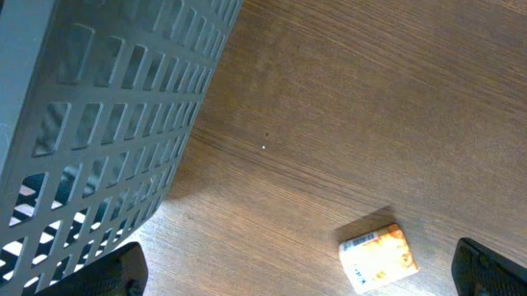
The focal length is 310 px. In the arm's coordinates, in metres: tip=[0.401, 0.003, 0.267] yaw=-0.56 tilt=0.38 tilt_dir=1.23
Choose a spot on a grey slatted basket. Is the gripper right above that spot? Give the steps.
Grey slatted basket: at (110, 39)
Where the gripper would land: (321, 157)
Error right in the picture ~ -0.099 m
Error up in the picture ~ 0.081 m
Picture right, in the arm's axes = (cos(yaw), sin(yaw)) = (cos(-0.56), sin(-0.56)) = (0.847, -0.531)
Picture up, in the arm's axes = (-sin(yaw), cos(yaw)) = (0.531, 0.847)
Move = error right * picture right + error up * picture up = -0.099 * (0.847, -0.531) + 0.081 * (0.531, 0.847) = (-0.041, 0.121) m
New position = tip + move = (0.401, 0.003) + (-0.041, 0.121) = (0.360, 0.124) m
Distance to move = sqrt((-0.041)**2 + 0.121**2) = 0.128 m
Lined up (within 0.02 m)? 0.128 >= 0.02, so no
